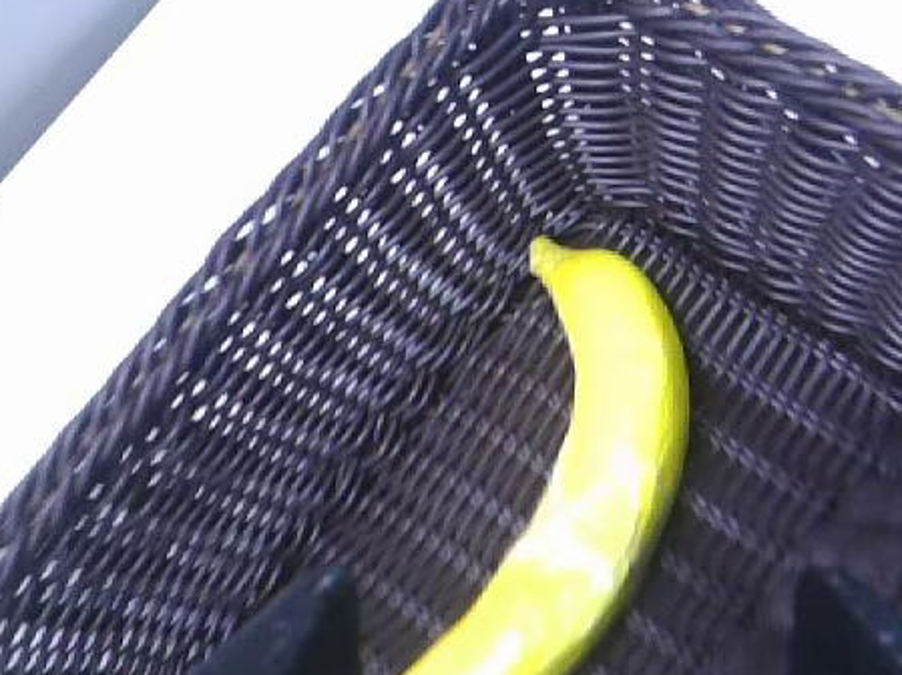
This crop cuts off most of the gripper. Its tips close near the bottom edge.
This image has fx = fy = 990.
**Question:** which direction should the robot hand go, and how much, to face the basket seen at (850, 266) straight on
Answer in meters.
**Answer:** 0.081 m right, 0.004 m up.

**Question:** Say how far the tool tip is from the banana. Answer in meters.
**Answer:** Approx. 0.173 m.

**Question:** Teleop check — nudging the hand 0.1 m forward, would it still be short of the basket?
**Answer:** Yes.

